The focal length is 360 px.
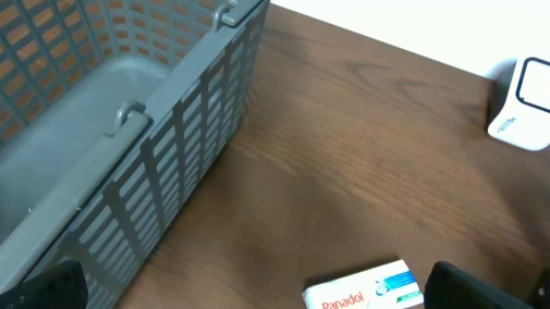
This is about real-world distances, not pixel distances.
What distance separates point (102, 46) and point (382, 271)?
0.482 m

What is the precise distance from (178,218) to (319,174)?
0.201 meters

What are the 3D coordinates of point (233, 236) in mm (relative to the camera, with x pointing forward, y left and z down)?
(435, 52, 101)

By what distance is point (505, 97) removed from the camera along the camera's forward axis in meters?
0.549

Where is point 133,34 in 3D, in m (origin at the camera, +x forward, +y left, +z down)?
(0.498, 0.205, -0.174)

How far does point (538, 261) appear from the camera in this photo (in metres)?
0.471

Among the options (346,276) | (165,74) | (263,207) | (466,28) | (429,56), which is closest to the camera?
(346,276)

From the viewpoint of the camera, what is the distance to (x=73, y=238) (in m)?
0.190

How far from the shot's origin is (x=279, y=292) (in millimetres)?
407

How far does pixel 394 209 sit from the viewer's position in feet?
1.595

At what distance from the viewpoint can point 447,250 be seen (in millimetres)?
463

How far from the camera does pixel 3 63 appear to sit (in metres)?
0.375

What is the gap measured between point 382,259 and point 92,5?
1.633 ft

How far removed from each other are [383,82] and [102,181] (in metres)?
0.549

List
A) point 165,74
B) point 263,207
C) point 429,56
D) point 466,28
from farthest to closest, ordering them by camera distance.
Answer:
point 429,56
point 466,28
point 165,74
point 263,207

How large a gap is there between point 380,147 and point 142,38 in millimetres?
386

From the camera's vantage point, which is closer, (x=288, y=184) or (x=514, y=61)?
(x=288, y=184)

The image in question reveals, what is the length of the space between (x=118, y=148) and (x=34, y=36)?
13.44 inches

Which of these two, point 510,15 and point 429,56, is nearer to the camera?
point 510,15

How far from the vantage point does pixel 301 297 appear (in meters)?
0.407

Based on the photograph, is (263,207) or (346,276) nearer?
(346,276)

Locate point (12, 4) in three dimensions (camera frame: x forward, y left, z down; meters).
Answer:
(0.361, 0.282, -0.161)

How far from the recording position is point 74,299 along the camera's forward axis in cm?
8.8
